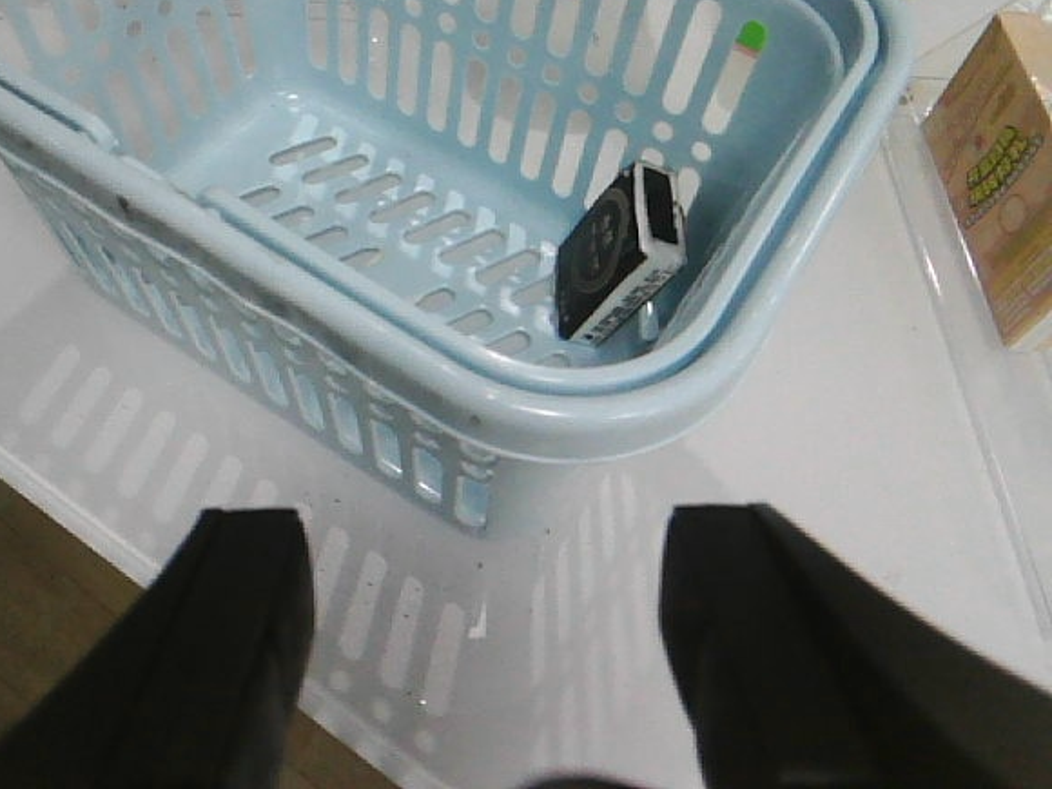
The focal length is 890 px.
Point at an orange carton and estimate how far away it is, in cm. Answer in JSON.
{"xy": [989, 126], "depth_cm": 46.7}
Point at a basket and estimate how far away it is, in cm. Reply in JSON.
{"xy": [312, 140], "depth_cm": 48.7}
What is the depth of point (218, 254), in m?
0.227
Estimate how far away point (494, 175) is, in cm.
46.7
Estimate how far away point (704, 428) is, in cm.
42.0
